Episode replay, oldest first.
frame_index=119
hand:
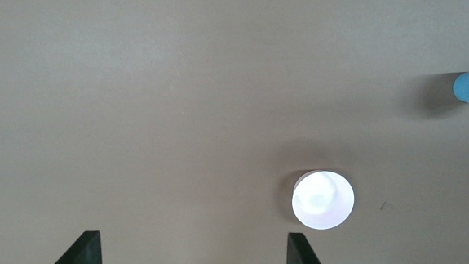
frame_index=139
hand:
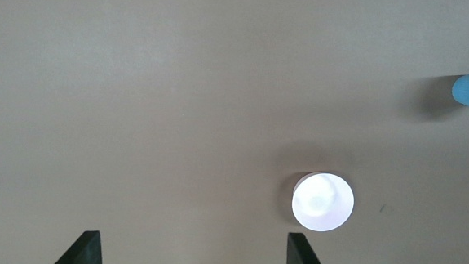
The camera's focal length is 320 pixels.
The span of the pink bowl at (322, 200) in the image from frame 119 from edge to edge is 12.2 centimeters.
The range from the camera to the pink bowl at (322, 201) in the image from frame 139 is 64.3 centimeters.
